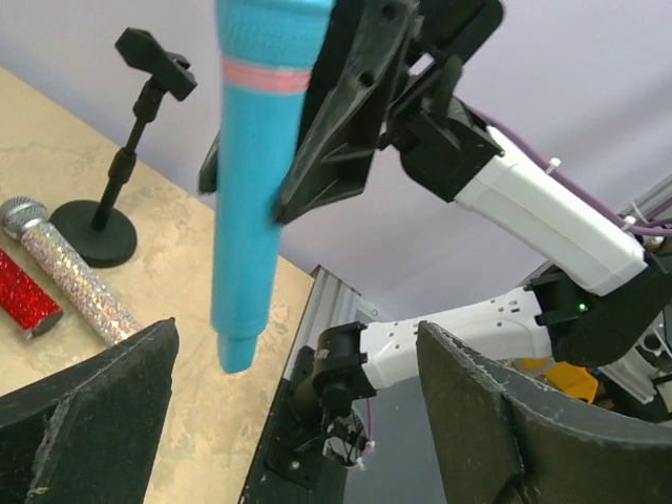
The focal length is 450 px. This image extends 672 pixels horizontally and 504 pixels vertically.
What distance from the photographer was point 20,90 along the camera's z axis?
68.8 centimetres

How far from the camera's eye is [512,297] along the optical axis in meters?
0.487

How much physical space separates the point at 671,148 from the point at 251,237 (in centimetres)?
66.5

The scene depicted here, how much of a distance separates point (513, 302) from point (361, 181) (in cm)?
29.9

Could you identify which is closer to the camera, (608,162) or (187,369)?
(187,369)

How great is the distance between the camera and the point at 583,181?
66.8 cm

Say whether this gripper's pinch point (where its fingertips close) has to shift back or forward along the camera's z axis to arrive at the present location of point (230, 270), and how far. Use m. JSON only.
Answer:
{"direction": "forward", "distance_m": 0.069}

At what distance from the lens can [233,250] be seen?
0.690ft

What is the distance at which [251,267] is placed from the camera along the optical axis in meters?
0.216

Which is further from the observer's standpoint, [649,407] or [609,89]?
[649,407]

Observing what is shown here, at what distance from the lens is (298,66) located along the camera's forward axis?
6.72 inches

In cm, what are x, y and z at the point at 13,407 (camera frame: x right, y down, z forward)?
(-5.6, 2.7, 7.6)

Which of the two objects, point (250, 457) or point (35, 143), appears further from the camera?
point (35, 143)

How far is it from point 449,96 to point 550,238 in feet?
0.522

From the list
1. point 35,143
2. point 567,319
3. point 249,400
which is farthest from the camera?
point 35,143

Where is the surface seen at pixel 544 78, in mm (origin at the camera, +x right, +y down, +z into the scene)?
(276, -230, 605)

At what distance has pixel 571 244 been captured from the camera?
39.3cm

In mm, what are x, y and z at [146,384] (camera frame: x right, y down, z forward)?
(-50, 35, 117)

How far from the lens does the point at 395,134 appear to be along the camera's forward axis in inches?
12.89

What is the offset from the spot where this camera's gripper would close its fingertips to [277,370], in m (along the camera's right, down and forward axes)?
(-0.070, 0.141, 0.485)

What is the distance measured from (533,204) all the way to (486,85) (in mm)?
316

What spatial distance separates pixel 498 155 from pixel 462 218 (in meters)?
0.405

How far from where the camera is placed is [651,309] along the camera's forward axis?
1.361 feet

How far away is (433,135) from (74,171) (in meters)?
0.556

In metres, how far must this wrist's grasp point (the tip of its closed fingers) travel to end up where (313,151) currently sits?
0.092

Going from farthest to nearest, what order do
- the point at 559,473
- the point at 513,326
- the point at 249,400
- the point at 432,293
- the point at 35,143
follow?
1. the point at 432,293
2. the point at 35,143
3. the point at 249,400
4. the point at 513,326
5. the point at 559,473

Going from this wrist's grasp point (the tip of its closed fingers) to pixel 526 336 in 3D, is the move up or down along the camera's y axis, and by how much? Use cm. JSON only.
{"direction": "down", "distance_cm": 6.0}
